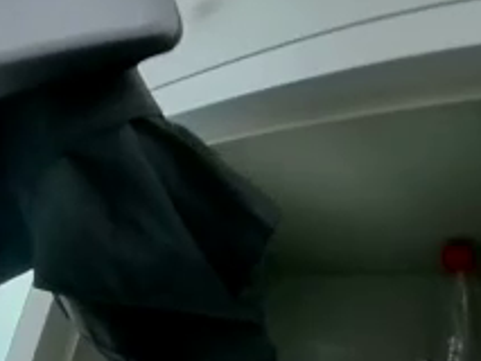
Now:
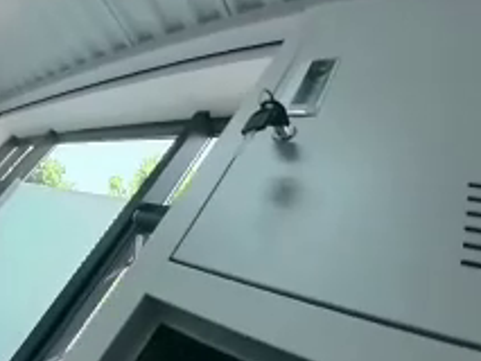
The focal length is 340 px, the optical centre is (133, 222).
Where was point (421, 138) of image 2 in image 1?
out of view
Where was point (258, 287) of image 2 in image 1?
[201, 73]
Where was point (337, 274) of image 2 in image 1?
[265, 29]
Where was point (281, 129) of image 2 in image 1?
out of view
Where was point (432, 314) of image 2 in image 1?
[357, 13]
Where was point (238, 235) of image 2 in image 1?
[172, 54]
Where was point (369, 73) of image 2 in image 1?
out of view
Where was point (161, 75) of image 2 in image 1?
hidden
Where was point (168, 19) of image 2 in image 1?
out of view
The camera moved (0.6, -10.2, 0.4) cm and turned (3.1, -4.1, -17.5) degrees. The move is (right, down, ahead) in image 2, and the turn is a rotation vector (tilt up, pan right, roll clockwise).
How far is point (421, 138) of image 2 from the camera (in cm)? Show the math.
Same point in image 1: out of view, so can't triangulate
Depth ~ 18.9 cm
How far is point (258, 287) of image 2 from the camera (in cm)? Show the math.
Same point in image 1: (201, 73)
Lens distortion: too large to triangulate
Depth ~ 19.5 cm
